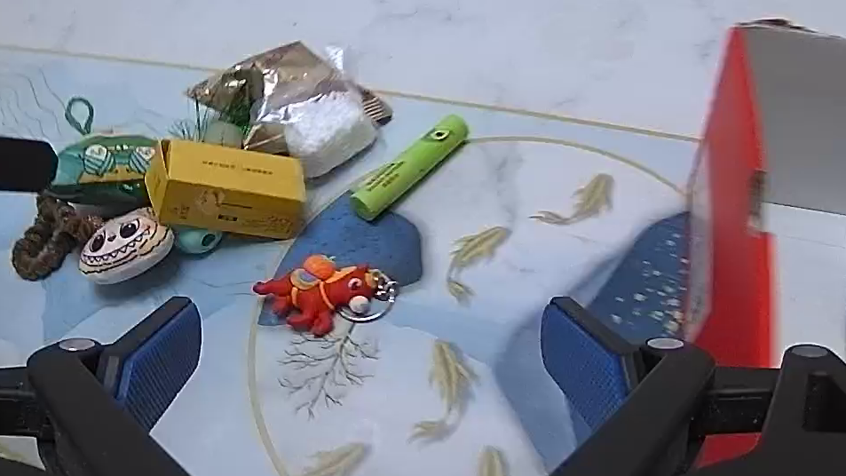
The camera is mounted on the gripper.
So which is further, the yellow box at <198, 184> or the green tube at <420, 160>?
green tube
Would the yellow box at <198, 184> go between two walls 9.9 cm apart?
yes
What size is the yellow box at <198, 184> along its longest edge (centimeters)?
8.1
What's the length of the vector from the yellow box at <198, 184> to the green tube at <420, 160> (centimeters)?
12.0
